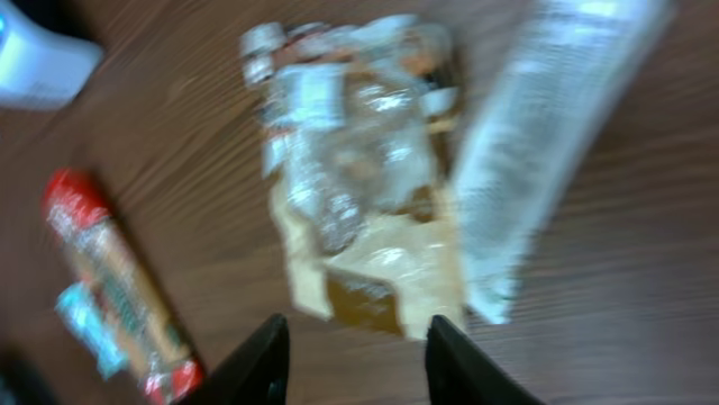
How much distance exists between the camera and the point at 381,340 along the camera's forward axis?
1.007 ft

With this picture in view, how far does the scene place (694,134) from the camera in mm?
187

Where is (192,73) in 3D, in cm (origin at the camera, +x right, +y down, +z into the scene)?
(-13.5, -10.5, 30.0)

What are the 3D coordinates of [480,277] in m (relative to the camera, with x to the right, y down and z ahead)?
(0.075, 0.046, 0.220)

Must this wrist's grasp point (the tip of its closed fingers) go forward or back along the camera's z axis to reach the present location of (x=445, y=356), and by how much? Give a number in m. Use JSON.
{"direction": "back", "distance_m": 0.020}

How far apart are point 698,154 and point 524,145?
92 mm

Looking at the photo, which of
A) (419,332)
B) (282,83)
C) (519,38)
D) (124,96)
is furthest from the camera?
(124,96)

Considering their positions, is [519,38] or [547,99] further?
[519,38]

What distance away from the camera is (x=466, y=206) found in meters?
0.218

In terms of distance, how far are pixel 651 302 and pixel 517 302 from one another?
0.075m

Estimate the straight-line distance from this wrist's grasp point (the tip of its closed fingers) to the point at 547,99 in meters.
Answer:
0.148

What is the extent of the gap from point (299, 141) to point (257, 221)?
10.0 centimetres

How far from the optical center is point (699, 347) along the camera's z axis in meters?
0.215

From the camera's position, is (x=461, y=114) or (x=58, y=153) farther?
(x=58, y=153)

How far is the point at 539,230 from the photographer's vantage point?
9.08 inches

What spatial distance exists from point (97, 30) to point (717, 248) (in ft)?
1.593

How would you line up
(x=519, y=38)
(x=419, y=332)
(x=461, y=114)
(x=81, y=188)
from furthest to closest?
(x=81, y=188)
(x=419, y=332)
(x=461, y=114)
(x=519, y=38)

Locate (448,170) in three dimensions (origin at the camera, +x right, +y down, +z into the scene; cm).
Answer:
(5.8, -1.9, 22.9)

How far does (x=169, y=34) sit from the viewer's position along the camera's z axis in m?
0.297

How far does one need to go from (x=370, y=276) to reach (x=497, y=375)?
0.209m

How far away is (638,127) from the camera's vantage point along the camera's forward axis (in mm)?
195

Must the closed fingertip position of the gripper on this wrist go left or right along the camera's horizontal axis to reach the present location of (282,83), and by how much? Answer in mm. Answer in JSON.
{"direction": "left", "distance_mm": 50}

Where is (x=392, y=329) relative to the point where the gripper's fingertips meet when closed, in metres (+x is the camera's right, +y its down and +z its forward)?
(0.028, 0.065, 0.189)

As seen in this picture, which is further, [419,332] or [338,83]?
[419,332]

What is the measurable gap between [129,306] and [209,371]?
0.117m

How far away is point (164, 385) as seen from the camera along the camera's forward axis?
40.9 centimetres

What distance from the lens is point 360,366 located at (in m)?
0.326
